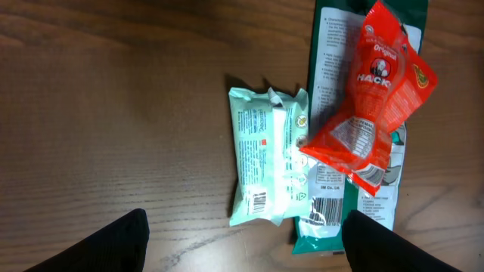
wrist-cam vertical offset from the gripper axis to the red snack bag @ (392, 79)	0.9 inches up
estimated depth of the long dark green pouch @ (336, 197)	10.4 inches
the red snack bag @ (392, 79) side relative to gripper (left/right)	right
the red snack bag @ (392, 79) z distance from camera	8.3 inches
